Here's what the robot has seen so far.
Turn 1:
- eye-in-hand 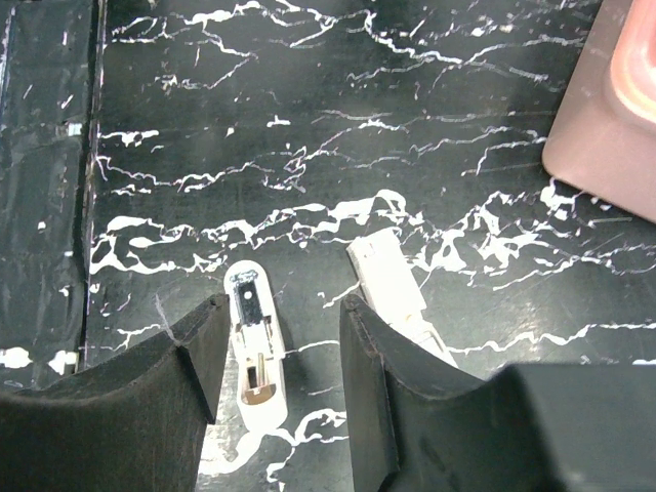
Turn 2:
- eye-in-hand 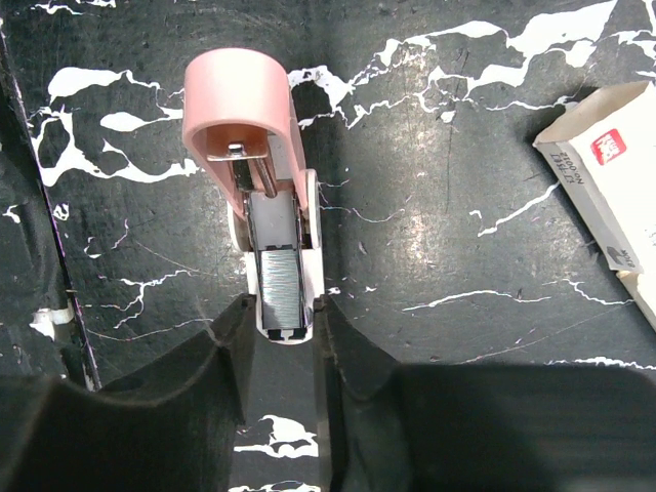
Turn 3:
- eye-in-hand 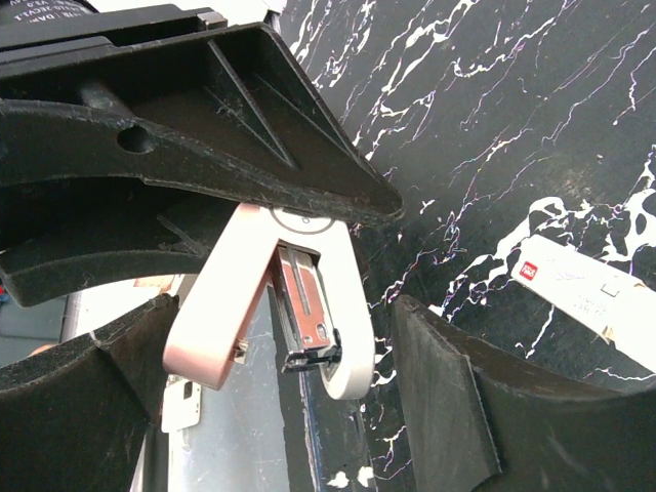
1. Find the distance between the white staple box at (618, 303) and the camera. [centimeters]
20.0 cm
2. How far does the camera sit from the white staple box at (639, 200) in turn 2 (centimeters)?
13.6 cm
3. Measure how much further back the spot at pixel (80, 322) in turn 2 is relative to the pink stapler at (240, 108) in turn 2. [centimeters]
9.5 cm
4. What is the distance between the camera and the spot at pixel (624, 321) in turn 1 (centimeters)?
29.0 cm
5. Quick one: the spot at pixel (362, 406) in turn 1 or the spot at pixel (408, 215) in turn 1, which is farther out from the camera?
the spot at pixel (408, 215) in turn 1
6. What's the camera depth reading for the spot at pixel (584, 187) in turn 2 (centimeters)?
14.1 cm
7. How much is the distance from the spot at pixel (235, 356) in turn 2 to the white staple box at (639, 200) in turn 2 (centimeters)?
12.6 cm
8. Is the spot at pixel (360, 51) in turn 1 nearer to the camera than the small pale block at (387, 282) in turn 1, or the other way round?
the small pale block at (387, 282) in turn 1
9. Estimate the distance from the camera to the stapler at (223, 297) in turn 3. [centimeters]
11.4 cm
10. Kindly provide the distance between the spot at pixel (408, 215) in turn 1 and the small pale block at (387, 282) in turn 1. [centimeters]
5.5 cm
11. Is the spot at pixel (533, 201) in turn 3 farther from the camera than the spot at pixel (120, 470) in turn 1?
yes
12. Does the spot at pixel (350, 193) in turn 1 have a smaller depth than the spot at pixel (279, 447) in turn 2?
no
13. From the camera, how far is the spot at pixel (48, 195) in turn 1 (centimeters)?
30.4 cm
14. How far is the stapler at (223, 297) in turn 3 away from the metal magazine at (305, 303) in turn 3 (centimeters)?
2.2 cm
